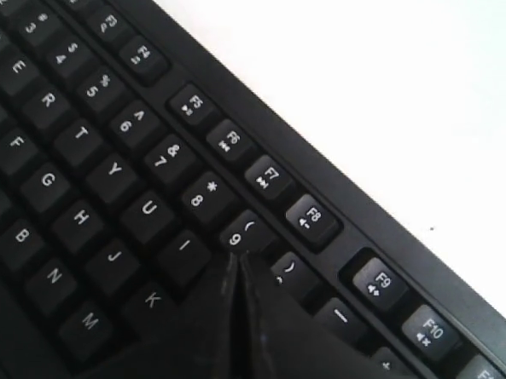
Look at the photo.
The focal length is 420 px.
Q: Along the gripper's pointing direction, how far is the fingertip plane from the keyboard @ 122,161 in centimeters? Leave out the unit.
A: 4.1
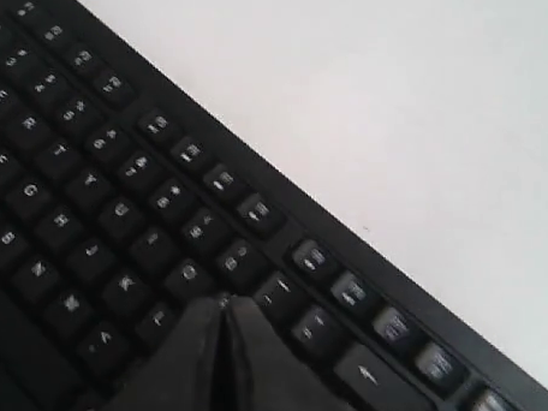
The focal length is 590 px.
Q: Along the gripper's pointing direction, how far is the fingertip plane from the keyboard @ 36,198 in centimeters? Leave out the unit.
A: 12.1
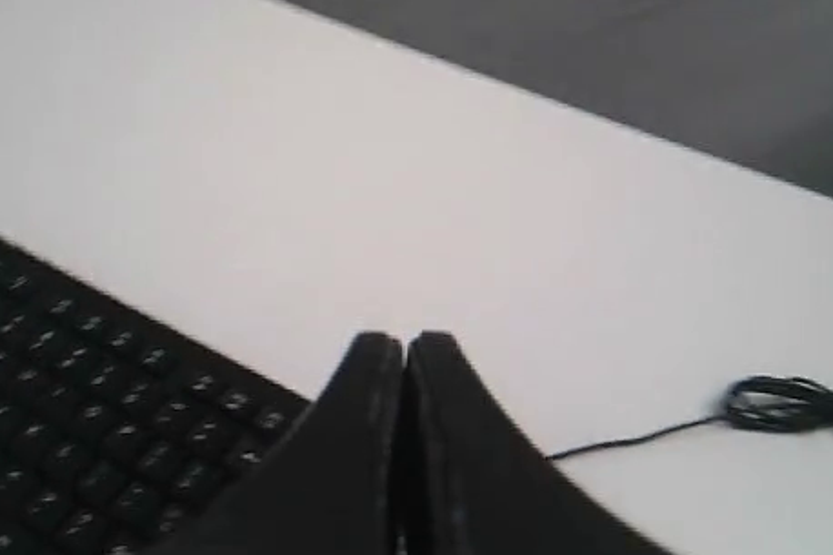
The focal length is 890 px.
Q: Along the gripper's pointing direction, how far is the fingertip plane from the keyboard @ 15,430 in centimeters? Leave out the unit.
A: 22.5
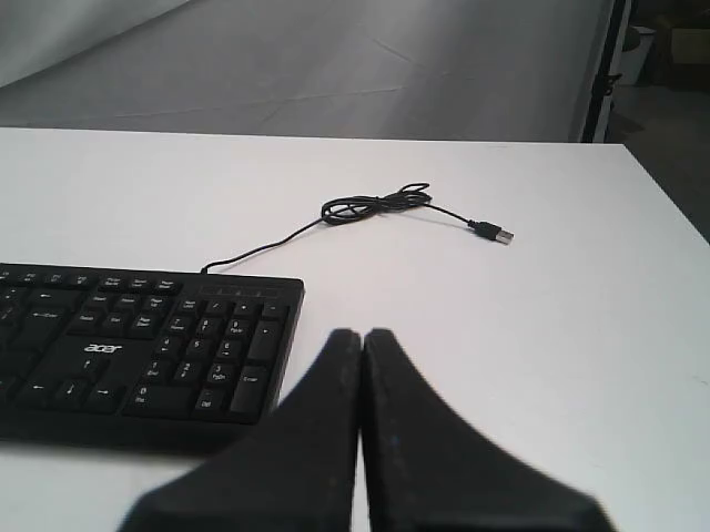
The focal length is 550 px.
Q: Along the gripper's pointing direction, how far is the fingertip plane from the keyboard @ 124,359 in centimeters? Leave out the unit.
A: 18.9
